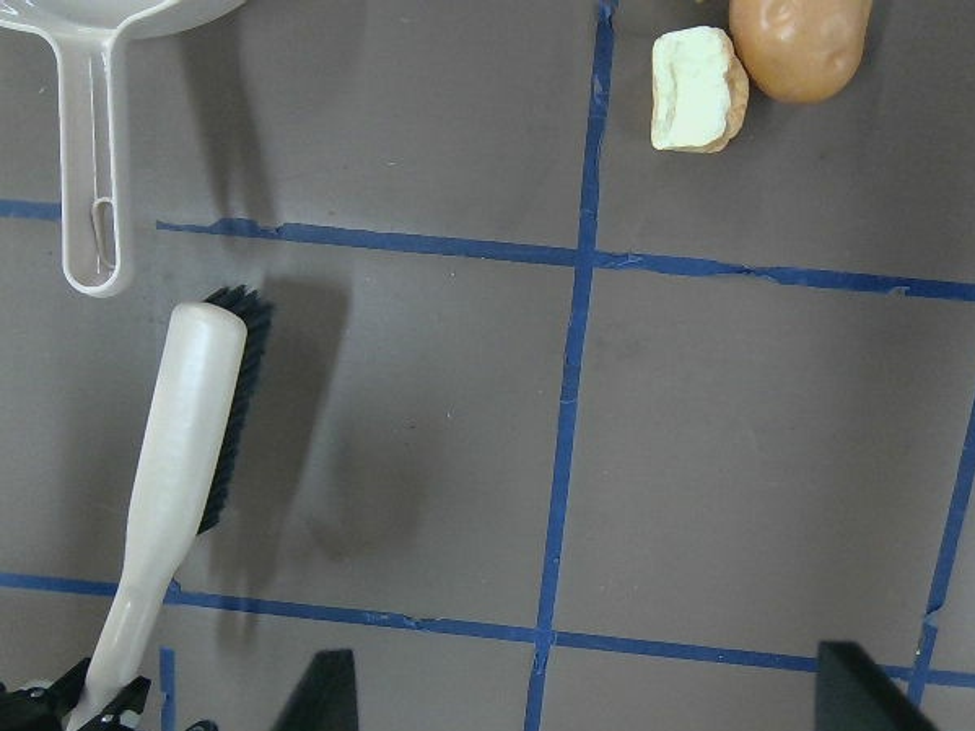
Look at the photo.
- L/R of the brush at <215, 334> w.r.t. gripper: left
- the cream plastic dustpan at <88, 33> distance from fingertips: 15.1 inches
- TCP to the brush at <215, 334> along tool axis: 9.7 inches
